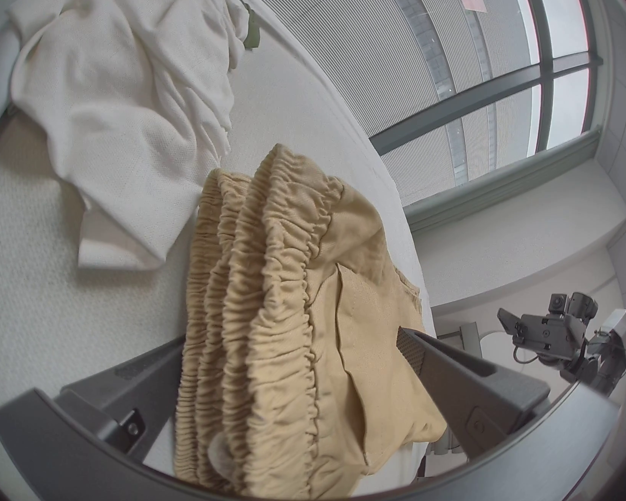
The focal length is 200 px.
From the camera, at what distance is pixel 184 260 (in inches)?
2.79

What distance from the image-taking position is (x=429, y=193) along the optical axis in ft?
5.25

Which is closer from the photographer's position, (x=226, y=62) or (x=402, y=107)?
(x=226, y=62)

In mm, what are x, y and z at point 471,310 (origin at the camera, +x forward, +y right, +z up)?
(1851, 1805, -702)

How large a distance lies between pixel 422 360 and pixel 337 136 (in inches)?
14.80

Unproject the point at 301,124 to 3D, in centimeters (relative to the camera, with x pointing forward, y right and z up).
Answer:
(21.6, -1.2, 15.7)

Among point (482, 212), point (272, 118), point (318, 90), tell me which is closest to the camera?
point (272, 118)

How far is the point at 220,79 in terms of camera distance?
0.279 ft

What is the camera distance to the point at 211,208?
2.94 inches

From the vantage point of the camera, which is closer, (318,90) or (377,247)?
(377,247)

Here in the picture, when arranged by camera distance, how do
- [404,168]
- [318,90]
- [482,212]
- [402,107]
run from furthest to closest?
[482,212] > [404,168] > [402,107] > [318,90]

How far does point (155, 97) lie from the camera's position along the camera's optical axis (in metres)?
0.05

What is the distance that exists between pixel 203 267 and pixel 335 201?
0.191 ft

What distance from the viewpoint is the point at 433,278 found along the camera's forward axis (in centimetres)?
172.5

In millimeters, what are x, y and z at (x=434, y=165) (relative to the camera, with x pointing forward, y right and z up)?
(1352, 988, 660)

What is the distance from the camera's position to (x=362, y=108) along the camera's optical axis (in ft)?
3.50

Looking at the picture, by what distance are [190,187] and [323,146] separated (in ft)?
0.74

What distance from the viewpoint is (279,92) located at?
19.5 cm

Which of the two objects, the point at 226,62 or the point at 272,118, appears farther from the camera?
the point at 272,118

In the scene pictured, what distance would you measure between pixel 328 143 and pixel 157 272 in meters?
0.29

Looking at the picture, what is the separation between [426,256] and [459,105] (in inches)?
52.83

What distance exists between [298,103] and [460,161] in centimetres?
170.9

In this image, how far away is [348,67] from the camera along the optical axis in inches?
32.54
